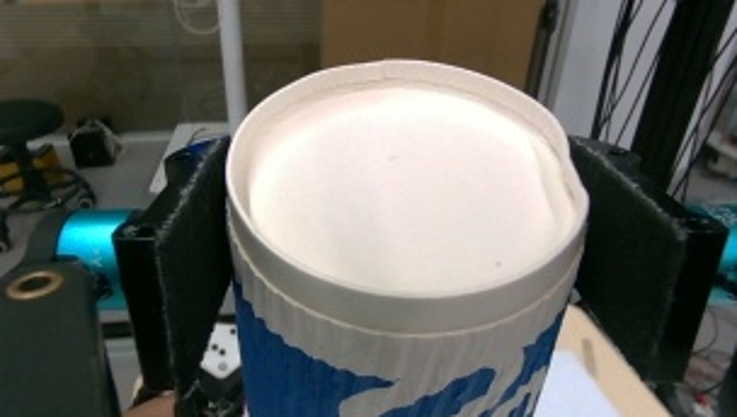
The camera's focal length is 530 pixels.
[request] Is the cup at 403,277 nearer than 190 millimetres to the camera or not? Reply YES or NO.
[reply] YES
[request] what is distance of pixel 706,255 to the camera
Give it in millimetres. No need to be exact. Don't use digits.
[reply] seventy-four millimetres
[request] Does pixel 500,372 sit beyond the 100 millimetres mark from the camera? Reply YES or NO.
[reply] NO
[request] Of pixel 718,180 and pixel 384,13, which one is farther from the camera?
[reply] pixel 718,180
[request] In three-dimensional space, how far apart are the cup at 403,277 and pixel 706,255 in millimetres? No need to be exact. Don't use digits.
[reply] forty-two millimetres
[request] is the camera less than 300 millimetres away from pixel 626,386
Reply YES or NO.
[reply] NO
